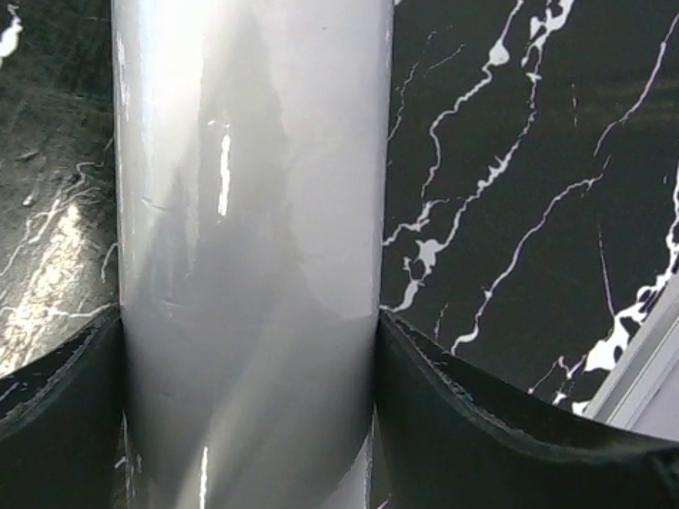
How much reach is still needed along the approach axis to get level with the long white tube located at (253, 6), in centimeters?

around 1.6 cm

